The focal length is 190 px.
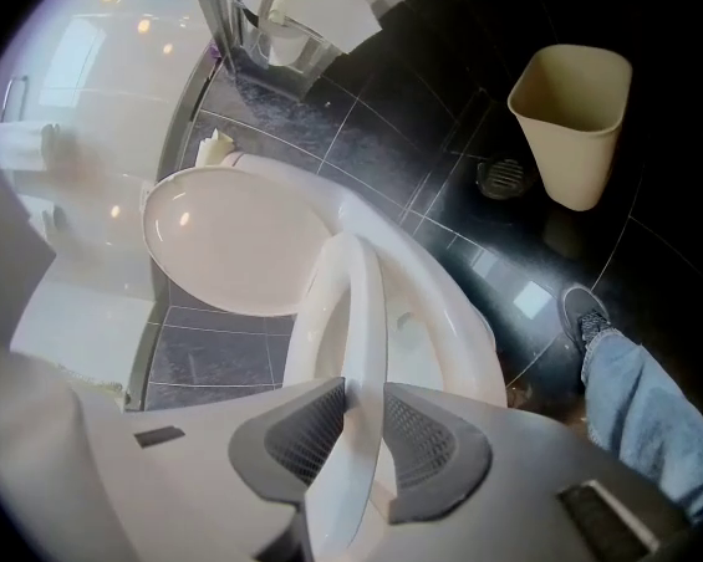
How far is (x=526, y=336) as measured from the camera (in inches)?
14.48

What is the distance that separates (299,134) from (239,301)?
51.4 cm

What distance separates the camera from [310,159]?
0.541 meters

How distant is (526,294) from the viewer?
1.267 ft

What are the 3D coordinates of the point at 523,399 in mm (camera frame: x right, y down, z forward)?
(459, 320, 336)

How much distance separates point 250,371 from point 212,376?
0.440ft

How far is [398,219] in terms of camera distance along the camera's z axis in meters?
0.802

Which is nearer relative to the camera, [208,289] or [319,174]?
[208,289]

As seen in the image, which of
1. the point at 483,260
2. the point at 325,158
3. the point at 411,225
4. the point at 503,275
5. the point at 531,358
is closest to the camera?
the point at 531,358

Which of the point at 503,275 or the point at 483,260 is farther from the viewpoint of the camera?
the point at 483,260

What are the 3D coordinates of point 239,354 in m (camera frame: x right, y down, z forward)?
(-0.418, 0.270, 0.618)

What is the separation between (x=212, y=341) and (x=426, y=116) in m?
1.156

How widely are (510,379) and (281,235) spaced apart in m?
0.700

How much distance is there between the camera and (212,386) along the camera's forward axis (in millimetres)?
475

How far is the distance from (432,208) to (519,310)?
48.3 centimetres

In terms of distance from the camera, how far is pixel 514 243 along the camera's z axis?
16.85 inches

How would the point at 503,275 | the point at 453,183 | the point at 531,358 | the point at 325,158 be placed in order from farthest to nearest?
the point at 453,183, the point at 325,158, the point at 503,275, the point at 531,358

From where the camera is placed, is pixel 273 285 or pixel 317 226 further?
pixel 273 285

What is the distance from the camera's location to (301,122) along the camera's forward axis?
1.516ft

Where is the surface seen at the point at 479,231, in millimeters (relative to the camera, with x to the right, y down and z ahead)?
(409, -162, 520)

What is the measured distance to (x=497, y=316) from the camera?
17.59 inches

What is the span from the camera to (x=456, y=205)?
1.959 feet

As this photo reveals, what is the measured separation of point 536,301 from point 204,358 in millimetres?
1026
